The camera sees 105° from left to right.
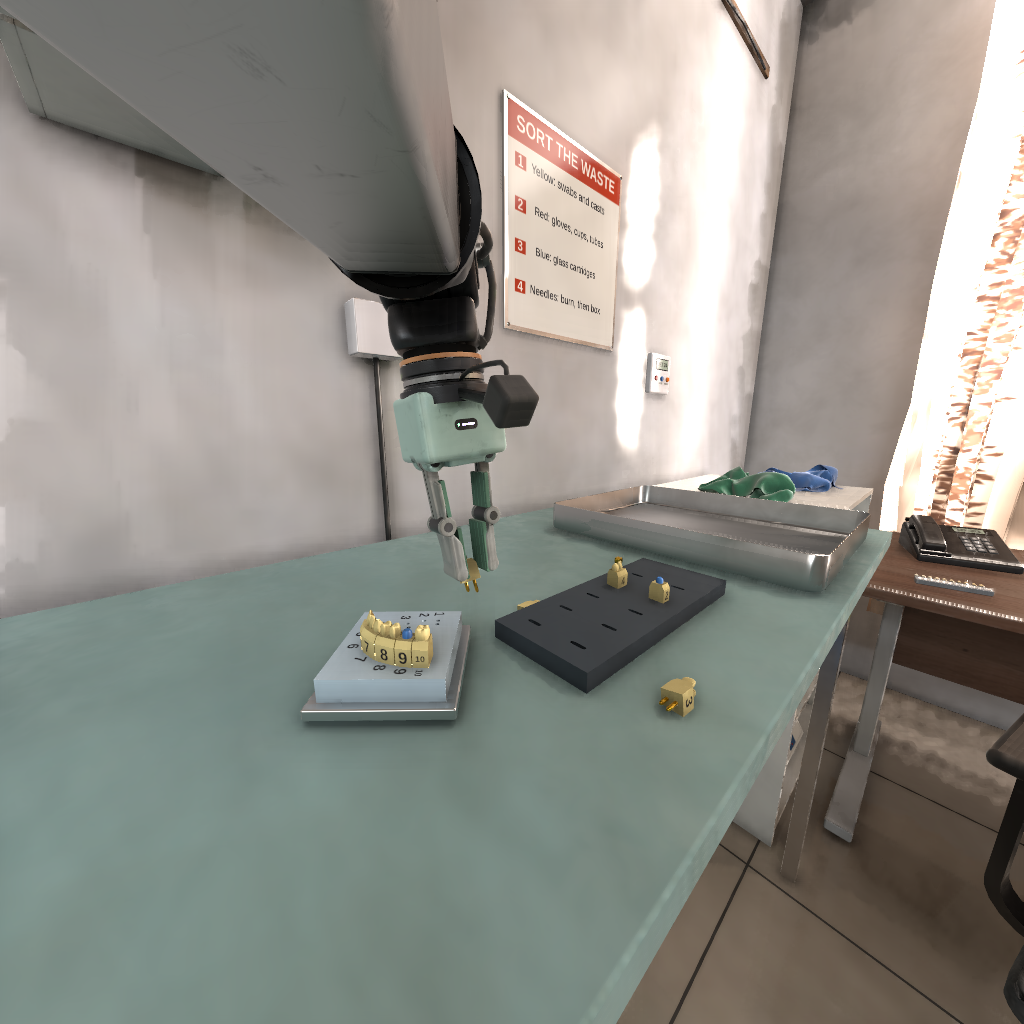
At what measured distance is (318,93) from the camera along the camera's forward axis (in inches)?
2.87

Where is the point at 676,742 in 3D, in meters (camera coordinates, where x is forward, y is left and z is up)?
(0.252, -0.106, -0.149)

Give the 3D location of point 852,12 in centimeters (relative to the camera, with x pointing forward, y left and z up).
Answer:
(145.4, -126.9, 186.1)

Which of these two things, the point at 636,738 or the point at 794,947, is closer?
the point at 636,738

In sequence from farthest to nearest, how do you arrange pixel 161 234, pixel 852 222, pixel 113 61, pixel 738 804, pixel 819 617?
pixel 852 222 > pixel 161 234 > pixel 819 617 > pixel 738 804 > pixel 113 61

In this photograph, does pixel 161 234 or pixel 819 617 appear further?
pixel 161 234

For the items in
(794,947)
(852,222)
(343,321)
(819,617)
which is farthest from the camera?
(852,222)

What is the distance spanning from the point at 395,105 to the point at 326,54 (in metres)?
0.015

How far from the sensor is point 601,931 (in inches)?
6.22

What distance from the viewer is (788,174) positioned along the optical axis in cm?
165.7

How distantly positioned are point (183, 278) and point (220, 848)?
0.612 m

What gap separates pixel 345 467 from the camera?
0.661 metres

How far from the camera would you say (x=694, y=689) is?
11.92 inches

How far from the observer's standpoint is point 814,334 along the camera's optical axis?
1670mm

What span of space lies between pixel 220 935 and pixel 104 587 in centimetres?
52.1

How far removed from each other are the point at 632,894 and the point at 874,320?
213.4 centimetres

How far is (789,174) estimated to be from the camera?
5.430 feet

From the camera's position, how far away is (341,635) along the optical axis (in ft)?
1.248

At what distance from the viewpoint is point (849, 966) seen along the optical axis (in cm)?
80.6

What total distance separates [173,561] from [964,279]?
2.146m

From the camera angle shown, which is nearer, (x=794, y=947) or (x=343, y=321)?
(x=343, y=321)

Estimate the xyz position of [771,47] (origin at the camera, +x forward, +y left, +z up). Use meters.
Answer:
(1.429, -0.950, 1.701)

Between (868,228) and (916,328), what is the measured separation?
1.425 ft
